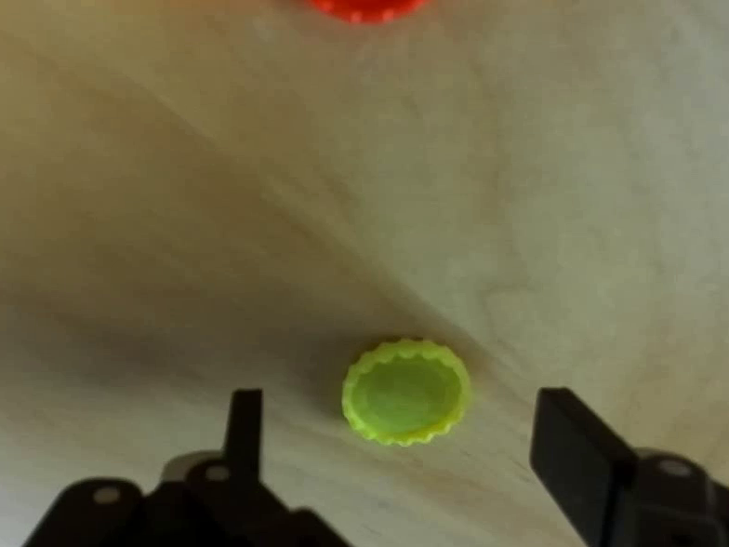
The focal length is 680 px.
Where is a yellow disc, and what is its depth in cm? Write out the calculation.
Position in the image: (408, 387)
Edge pixels: (342, 392), (470, 392)
Span in the image = 470 - 342 = 128 px
True span ≈ 3.2 cm
Depth = focal length · true span / span in the image = 680 · 3.2 / 128 = 17.0 cm
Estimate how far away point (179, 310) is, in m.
0.160
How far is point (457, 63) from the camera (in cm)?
12.7
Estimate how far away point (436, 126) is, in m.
0.134
